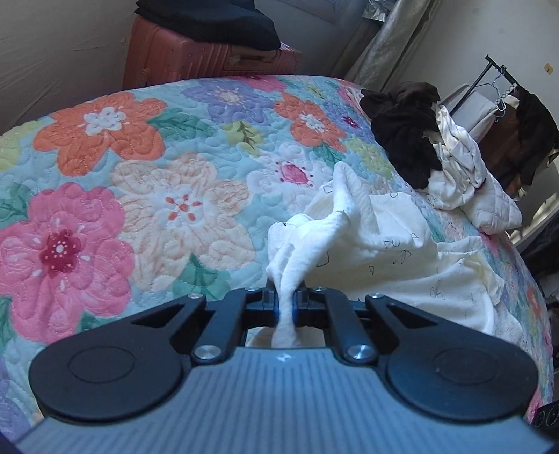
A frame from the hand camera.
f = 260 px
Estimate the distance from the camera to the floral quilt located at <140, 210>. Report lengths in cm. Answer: ~23.0 cm
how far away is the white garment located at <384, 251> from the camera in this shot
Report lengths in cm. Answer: ~17.1 cm
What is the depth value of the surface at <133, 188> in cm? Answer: ~24.0 cm
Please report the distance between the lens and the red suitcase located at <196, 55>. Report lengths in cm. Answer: ~40.2 cm
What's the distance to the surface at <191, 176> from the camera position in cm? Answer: ~28.3 cm
